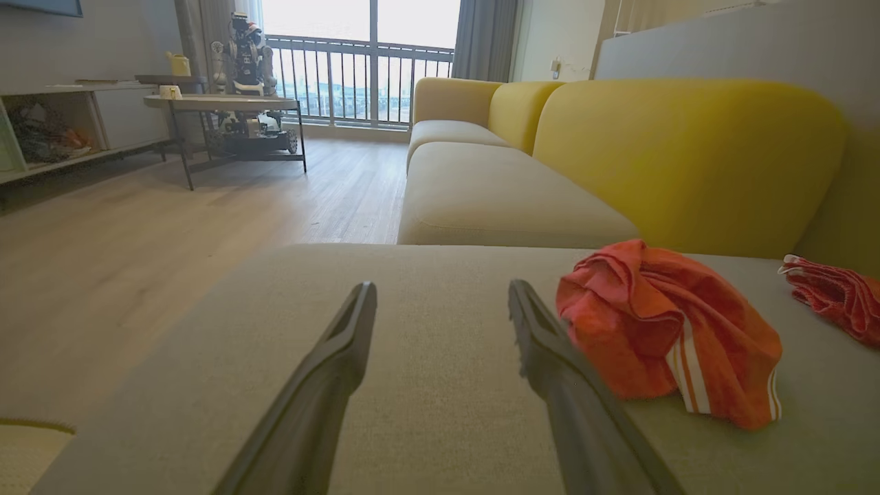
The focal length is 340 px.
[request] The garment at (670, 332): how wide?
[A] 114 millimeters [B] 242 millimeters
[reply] [A] 114 millimeters
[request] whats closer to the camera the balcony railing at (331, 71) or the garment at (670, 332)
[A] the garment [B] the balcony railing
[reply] [A] the garment
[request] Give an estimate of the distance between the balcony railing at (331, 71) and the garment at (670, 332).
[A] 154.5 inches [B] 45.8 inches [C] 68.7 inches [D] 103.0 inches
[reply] [A] 154.5 inches
